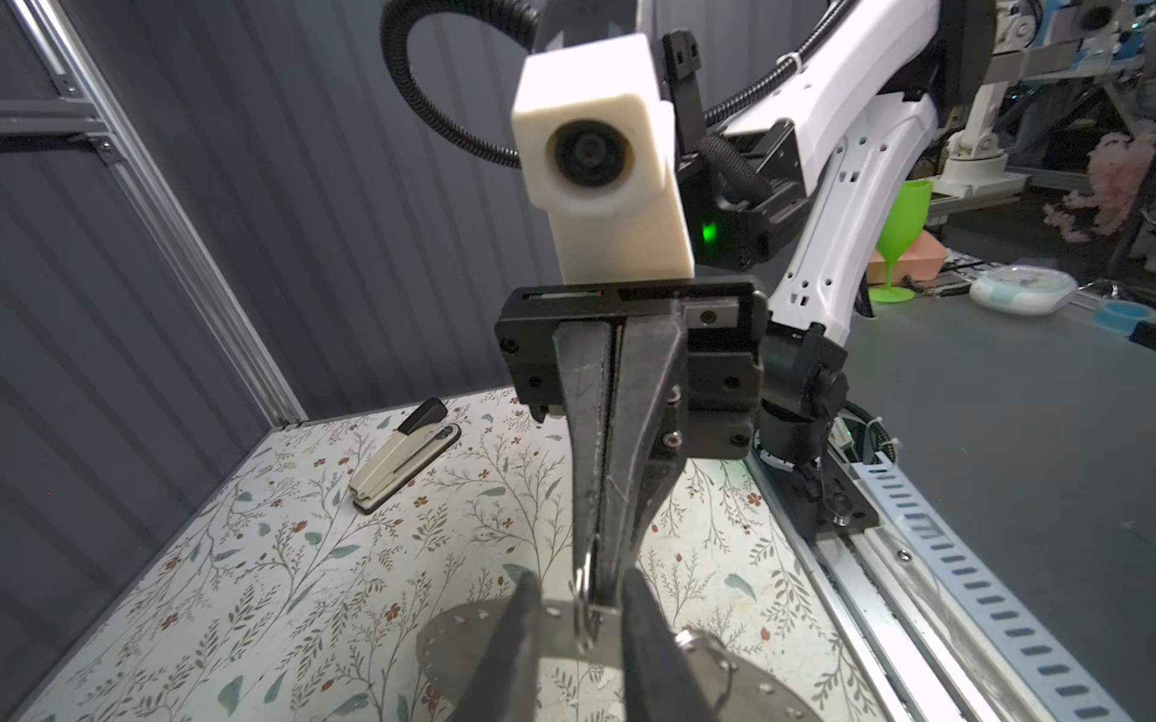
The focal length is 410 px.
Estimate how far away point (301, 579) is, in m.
0.43
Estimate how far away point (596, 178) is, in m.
0.11
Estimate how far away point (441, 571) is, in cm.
40.8
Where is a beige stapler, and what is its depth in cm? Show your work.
Pixel: (423, 437)
Edges: (387, 441), (416, 474)
Size in the image = √((416 - 387)² + (474 - 441)²) = 44 px
True size ≈ 5.5 cm
Distance = focal length · true size / size in the image = 410 · 5.5 / 44 = 51.2 cm
